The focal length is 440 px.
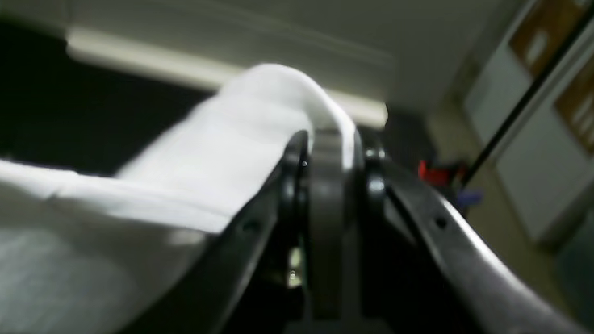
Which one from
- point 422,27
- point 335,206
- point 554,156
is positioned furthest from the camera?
point 554,156

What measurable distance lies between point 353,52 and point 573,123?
4.470 ft

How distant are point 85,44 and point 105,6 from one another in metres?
0.064

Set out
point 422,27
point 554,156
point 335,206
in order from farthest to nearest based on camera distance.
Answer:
1. point 554,156
2. point 422,27
3. point 335,206

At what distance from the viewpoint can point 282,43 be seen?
721 mm

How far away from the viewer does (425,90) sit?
79.9 cm

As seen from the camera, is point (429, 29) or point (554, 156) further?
point (554, 156)

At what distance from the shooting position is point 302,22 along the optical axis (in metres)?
0.696

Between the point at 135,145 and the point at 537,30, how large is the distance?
187.4cm

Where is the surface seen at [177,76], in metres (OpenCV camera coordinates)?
(-0.176, -0.137, 0.692)

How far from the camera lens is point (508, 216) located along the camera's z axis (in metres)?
1.866

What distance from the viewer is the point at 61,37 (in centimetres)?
65.2

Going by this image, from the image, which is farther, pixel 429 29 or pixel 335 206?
pixel 429 29

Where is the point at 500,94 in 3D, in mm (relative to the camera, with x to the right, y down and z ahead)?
(958, -339, 1983)

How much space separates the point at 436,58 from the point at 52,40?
1.920ft

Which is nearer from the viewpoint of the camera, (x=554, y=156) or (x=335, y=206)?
(x=335, y=206)

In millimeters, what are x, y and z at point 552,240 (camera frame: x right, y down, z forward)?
(1079, 308, 1759)

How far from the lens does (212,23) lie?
694 mm

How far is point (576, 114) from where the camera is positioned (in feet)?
5.430

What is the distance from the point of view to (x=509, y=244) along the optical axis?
1743 millimetres

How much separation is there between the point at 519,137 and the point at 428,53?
1.401 metres

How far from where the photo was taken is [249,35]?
0.711m

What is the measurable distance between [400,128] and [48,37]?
0.553 meters
